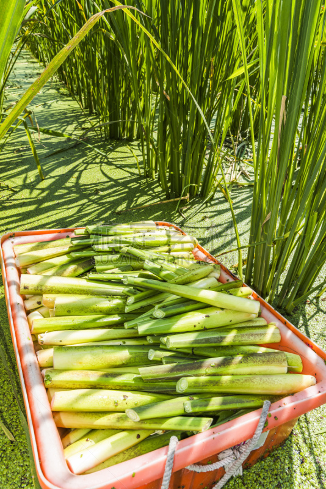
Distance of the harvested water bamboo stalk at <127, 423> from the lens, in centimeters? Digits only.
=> 77.1
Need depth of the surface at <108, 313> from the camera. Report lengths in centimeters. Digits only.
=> 100.2
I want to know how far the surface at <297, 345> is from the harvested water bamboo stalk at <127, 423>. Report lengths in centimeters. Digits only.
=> 45.2
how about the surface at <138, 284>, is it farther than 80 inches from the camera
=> No.
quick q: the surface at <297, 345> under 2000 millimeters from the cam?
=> Yes.
